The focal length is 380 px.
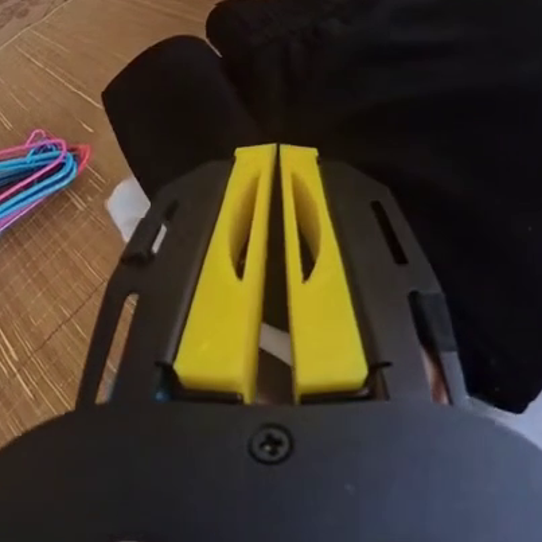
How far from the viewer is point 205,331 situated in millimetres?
76

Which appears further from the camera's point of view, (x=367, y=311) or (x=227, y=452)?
(x=367, y=311)

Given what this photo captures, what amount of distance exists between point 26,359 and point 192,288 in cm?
39.4

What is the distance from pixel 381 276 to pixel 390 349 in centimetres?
1.7

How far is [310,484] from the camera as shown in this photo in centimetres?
5.3

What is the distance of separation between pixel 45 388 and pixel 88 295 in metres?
0.110

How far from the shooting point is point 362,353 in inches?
2.85

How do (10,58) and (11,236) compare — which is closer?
(11,236)

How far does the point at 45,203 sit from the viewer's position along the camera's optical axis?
1.443ft

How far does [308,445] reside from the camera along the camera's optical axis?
0.057 m

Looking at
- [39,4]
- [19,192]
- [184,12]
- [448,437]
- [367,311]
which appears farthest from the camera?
[39,4]

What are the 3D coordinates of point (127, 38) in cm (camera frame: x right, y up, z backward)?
(-25.8, 38.1, -54.0)

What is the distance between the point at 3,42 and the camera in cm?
61.3

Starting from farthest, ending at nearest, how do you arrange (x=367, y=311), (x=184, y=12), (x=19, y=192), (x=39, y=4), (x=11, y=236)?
1. (x=39, y=4)
2. (x=184, y=12)
3. (x=11, y=236)
4. (x=19, y=192)
5. (x=367, y=311)

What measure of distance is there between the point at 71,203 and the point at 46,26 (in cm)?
50.3

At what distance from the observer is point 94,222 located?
421 millimetres

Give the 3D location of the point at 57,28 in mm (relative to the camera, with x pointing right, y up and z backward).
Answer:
(-453, 455, -593)

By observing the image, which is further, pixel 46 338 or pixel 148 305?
pixel 46 338

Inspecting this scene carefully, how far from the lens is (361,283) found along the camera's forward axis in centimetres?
8.1

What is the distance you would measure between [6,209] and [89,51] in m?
0.358

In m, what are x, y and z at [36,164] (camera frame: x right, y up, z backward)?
(-0.272, 0.104, -0.381)

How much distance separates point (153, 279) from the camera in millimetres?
83
